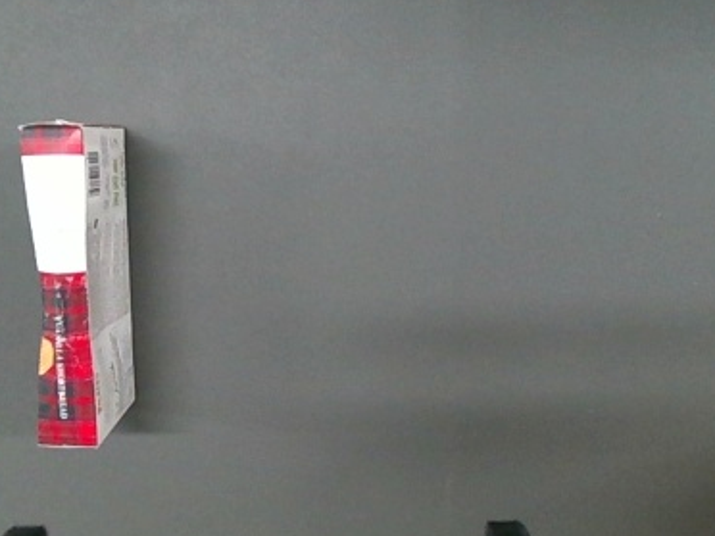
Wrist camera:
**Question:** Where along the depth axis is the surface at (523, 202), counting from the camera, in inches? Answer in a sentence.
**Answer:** Relative to the camera, the surface at (523, 202) sits at a depth of 21.6 in.

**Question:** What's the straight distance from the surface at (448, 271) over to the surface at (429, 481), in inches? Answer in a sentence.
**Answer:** The Euclidean distance from the surface at (448, 271) to the surface at (429, 481) measures 6.6 in.

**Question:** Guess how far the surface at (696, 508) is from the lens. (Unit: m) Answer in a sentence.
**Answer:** From the lens, the surface at (696, 508) is about 0.597 m away.

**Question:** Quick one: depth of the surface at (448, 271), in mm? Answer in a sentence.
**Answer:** The surface at (448, 271) sits 556 mm from the camera.

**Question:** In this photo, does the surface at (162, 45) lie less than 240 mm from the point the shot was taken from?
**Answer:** No

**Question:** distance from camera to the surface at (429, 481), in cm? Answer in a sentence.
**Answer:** From the lens, the surface at (429, 481) is about 58.3 cm away.

